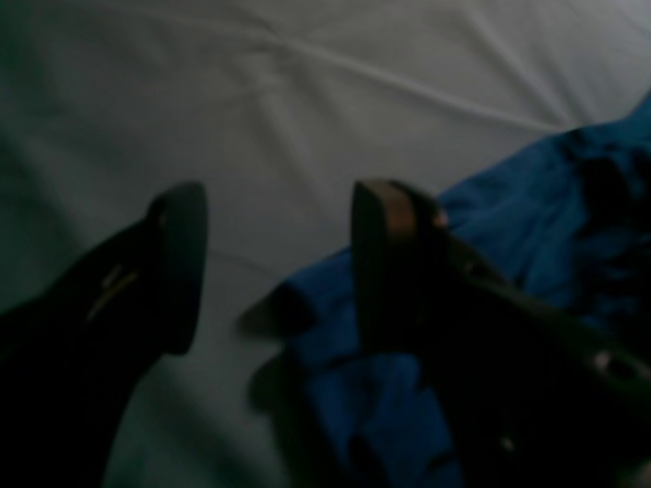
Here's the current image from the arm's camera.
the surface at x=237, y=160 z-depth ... 24.2 cm
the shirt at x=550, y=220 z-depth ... 34.0 cm
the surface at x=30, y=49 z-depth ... 20.0 cm
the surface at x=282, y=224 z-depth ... 24.8 cm
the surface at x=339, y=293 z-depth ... 23.7 cm
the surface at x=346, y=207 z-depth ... 27.0 cm
